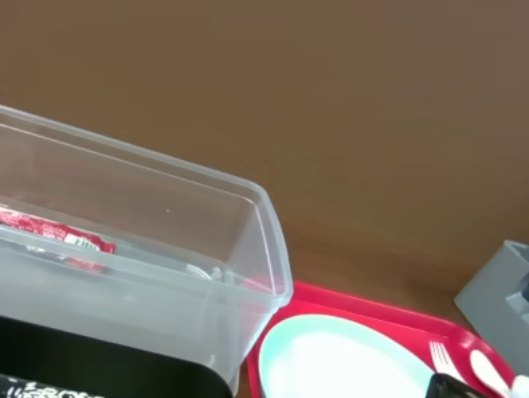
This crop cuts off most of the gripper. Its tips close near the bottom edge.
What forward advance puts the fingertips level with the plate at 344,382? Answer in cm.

Something like 20.7 cm.

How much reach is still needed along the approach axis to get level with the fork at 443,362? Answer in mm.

267 mm or so.

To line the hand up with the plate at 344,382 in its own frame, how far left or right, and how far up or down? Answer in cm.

You'd move 10.8 cm to the right and 19.6 cm down.

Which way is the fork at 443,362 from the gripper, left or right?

Right, I think.

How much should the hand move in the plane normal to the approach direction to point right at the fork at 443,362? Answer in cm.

To center the fork at 443,362 on the tool axis, the gripper moves 22.8 cm to the right and 22.7 cm down.

